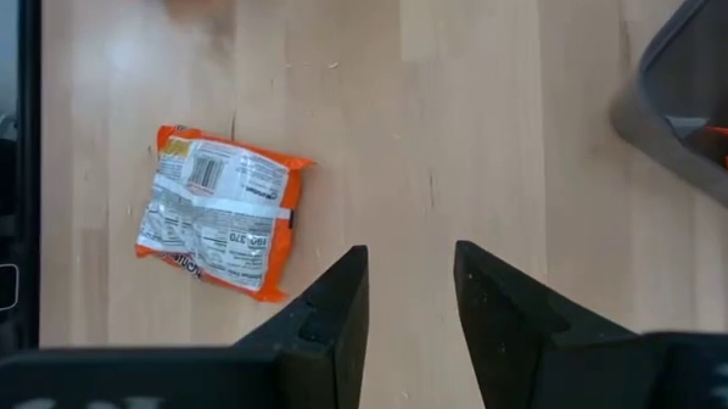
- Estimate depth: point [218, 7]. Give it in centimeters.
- The camera is 32.9 cm from point [218, 7].
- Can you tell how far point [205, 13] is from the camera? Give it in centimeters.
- Roughly 33.3 cm.
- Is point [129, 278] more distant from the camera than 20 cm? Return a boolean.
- true
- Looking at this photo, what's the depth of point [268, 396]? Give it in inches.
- The camera is 1.4 in from point [268, 396].
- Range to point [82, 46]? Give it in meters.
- Close to 0.377 m.
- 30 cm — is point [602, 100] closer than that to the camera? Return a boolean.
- true
